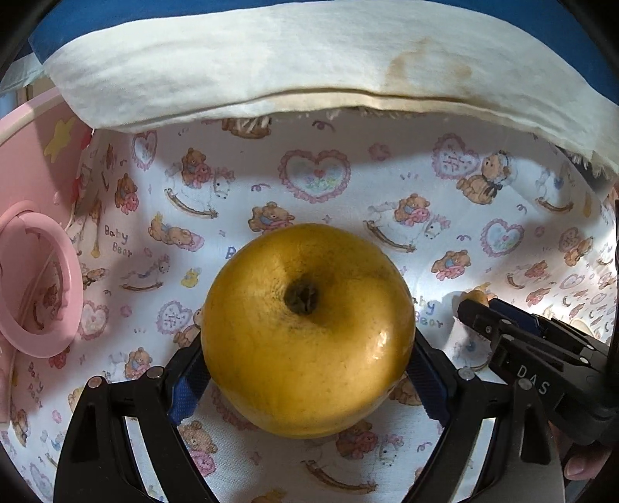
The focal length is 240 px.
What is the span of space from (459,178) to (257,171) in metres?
0.11

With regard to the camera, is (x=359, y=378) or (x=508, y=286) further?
(x=508, y=286)

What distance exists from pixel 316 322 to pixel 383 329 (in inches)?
0.85

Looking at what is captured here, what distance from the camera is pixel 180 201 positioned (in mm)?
137

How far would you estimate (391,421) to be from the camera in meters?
0.10

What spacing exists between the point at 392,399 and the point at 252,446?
0.260 ft

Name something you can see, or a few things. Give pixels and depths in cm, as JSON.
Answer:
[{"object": "printed cloth", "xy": [317, 178], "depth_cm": 11.9}]

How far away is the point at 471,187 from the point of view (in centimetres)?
10.5

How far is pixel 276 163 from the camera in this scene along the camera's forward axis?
0.12 metres

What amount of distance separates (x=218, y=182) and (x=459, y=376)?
0.15 metres

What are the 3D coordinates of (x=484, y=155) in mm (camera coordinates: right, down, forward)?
(92, -54, 89)

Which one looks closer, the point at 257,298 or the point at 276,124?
the point at 257,298

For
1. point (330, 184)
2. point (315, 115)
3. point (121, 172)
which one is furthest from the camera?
point (121, 172)

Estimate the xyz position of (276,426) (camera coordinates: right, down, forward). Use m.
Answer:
(-0.011, 0.058, 0.066)

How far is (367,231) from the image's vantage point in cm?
14.5

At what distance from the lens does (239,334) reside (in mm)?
68

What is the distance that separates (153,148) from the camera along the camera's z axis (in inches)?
4.92

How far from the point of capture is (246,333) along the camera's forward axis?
2.65 inches
